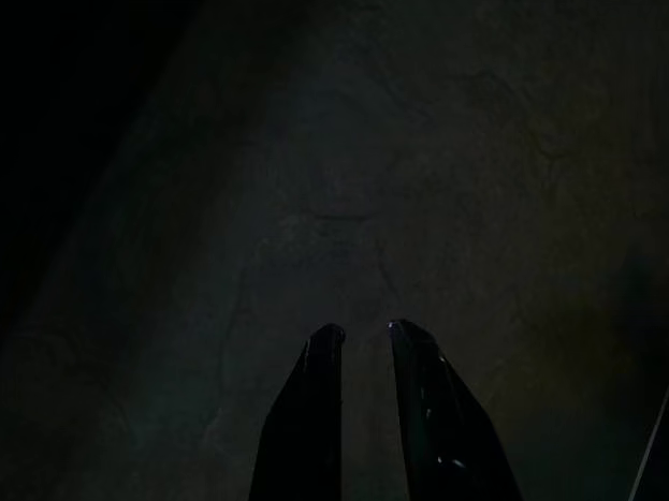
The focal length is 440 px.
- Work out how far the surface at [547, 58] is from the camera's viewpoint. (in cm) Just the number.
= 29.1
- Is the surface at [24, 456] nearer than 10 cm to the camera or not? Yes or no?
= no
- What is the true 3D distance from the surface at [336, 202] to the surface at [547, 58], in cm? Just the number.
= 19.5
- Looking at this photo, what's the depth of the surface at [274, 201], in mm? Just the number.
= 191
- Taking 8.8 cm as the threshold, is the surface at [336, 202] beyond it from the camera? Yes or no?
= yes
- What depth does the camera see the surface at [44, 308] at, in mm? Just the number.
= 148
